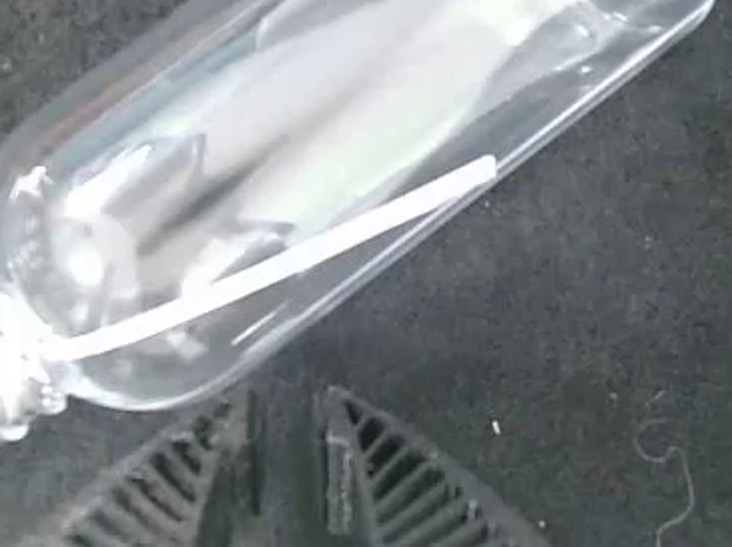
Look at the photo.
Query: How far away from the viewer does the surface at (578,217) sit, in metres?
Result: About 0.144m from the camera.
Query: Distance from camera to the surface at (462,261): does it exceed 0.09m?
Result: Yes.
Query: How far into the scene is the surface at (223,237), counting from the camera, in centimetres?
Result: The depth is 12.1cm.
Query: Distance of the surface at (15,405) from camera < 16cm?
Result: Yes.
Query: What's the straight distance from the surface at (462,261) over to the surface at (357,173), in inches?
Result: About 1.0in, straight-line.
